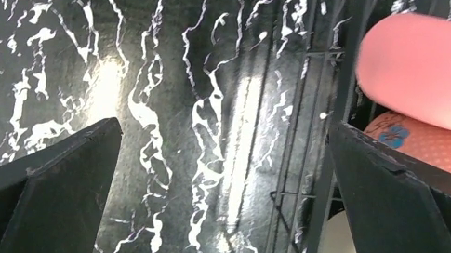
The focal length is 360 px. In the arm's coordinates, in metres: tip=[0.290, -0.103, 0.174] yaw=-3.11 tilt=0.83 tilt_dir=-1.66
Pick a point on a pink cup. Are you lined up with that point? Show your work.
Pink cup: at (432, 81)
Spot straight below the gripper: (202, 92)
Offset right in the image ~ 0.132 m
Offset up in the image ~ 0.016 m
Image right, in the arm's axes = (cos(yaw), sin(yaw)) = (cos(-3.11), sin(-3.11)) = (-1.000, -0.032)
Image up, in the arm's axes = (-sin(yaw), cos(yaw)) = (0.032, -1.000)
Move = offset right * image right + offset up * image up = 0.132 * (-1.000, -0.032) + 0.016 * (0.032, -1.000) = (-0.131, -0.020) m
Target = tip + move = (0.290, -0.103) + (-0.131, -0.020) = (0.159, -0.123) m
Length of the move = sqrt((-0.131)**2 + (-0.020)**2) = 0.133 m
Lined up (within 0.02 m)? 0.133 >= 0.02, so no
